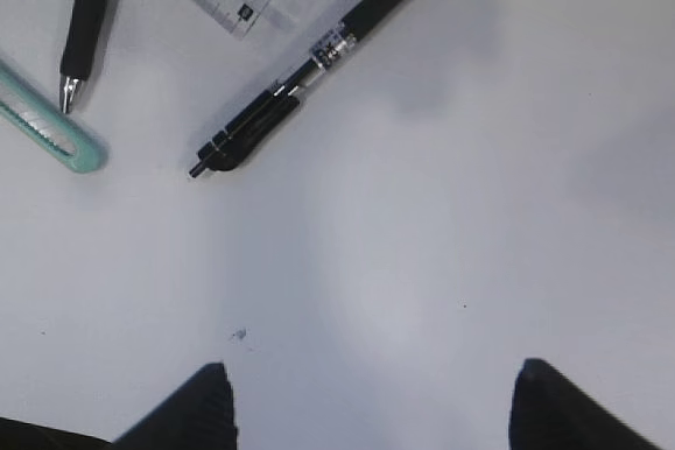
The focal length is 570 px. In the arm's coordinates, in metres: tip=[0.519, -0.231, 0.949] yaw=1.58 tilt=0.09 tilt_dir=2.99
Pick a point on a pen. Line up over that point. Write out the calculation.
Pen: pixel (296, 82)
Spot straight below the gripper: (359, 200)
Error right in the picture ≈ -0.027 m
Error up in the picture ≈ 0.053 m
Picture right, in the arm's axes = (cos(yaw), sin(yaw)) = (cos(1.58), sin(1.58)) = (-0.009, 1.000)
Picture up, in the arm's axes = (-sin(yaw), cos(yaw)) = (-1.000, -0.009)
Move = error right * picture right + error up * picture up = -0.027 * (-0.009, 1.000) + 0.053 * (-1.000, -0.009) = (-0.053, -0.027) m
Goal = tip + move = (0.519, -0.231) + (-0.053, -0.027) = (0.466, -0.258) m
Length of the move = sqrt((-0.053)^2 + (-0.027)^2) = 0.059 m
Lined up to begin with (within 0.02 m)? 0.059 >= 0.02, so no
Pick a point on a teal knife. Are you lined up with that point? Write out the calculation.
Teal knife: pixel (47, 115)
Spot straight below the gripper: (359, 200)
Error right in the picture ≈ -0.134 m
Error up in the picture ≈ 0.039 m
Picture right, in the arm's axes = (cos(yaw), sin(yaw)) = (cos(1.58), sin(1.58)) = (-0.009, 1.000)
Picture up, in the arm's axes = (-sin(yaw), cos(yaw)) = (-1.000, -0.009)
Move = error right * picture right + error up * picture up = -0.134 * (-0.009, 1.000) + 0.039 * (-1.000, -0.009) = (-0.038, -0.134) m
Goal = tip + move = (0.519, -0.231) + (-0.038, -0.134) = (0.481, -0.365) m
Length of the move = sqrt((-0.038)^2 + (-0.134)^2) = 0.139 m
Lined up (within 0.02 m)? 0.139 >= 0.02, so no
